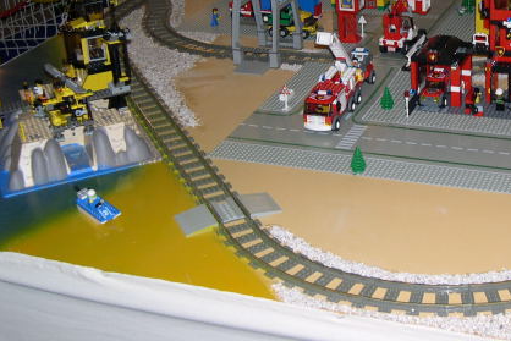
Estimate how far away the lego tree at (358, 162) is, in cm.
145.8
